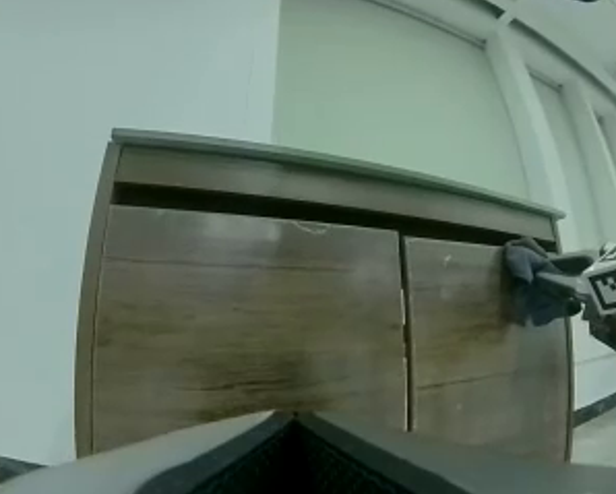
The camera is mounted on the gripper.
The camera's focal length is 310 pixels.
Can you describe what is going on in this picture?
A robot gripper on the right holds a grey-blue cloth against the front of a two-door wooden cabinet standing by a pale wall.

Along the viewing direction, how far away is pixel <412, 218>? A rough figure will do.
The depth is 0.42 meters.

Is the locker at pixel <244, 329> out past 0.5 meters from the camera? Yes or no?
no

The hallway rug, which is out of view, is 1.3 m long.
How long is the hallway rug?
1.3 m

Guess how far the cloth at pixel <526, 284> is from the lens. A rough figure will do.
About 0.45 meters from the camera.

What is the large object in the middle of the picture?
It is a wooden cabinet with two doors.

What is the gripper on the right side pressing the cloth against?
A wooden cabinet door

How do pixel <240, 189> and pixel <27, 166> compare, which is closer to the camera?
That would be pixel <240, 189>.

